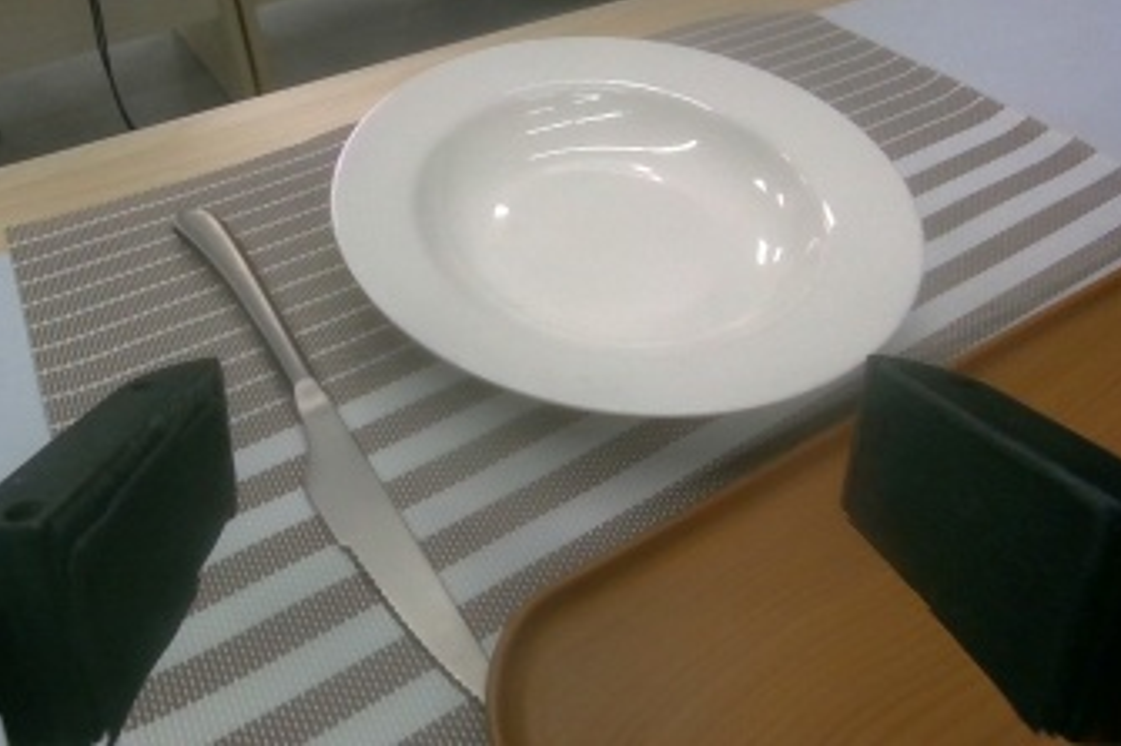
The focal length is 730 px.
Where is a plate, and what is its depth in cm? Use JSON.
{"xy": [627, 229], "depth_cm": 29.2}
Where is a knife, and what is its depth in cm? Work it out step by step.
Position in the image: (346, 493)
Endpoints: (308, 470), (354, 442)
Size in pixels = √((354 − 308)² + (470 − 442)²) = 54 px
Real size ≈ 1.6 cm
Distance from the camera = focal length × real size / size in pixels = 730 × 1.6 / 54 = 21.6 cm
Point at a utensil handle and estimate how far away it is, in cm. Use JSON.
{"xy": [199, 229], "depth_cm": 29.0}
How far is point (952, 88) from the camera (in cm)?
37.1
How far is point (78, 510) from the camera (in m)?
0.062
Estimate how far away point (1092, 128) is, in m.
0.351
